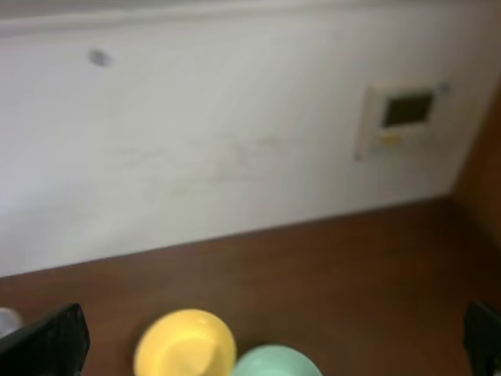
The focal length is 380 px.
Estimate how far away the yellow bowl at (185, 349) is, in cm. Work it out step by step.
Real size: about 12.4 cm
Edge pixels: (135, 352), (235, 352)
Size in the image = 235 - 135 = 100 px
Depth = focal length * real size / size in the image = 380 * 12.4 / 100 = 47.1 cm
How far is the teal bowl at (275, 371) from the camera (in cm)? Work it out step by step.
Real size: about 10.3 cm
Edge pixels: (234, 370), (319, 370)
Size in the image = 319 - 234 = 85 px
Depth = focal length * real size / size in the image = 380 * 10.3 / 85 = 46.0 cm
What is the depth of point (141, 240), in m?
0.606
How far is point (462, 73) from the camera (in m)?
0.535
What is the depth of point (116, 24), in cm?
38.2
